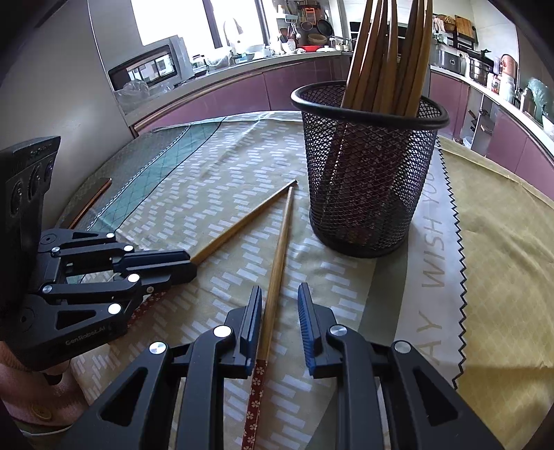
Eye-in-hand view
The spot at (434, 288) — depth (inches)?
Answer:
About 4.4 in
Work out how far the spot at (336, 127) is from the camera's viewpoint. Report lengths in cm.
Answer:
About 8.1 cm
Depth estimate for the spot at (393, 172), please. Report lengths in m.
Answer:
About 0.086 m
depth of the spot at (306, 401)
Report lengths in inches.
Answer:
About 3.5 in
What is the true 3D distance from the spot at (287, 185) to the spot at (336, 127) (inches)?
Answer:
About 4.5 in
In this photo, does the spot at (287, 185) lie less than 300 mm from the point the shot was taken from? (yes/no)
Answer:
Yes
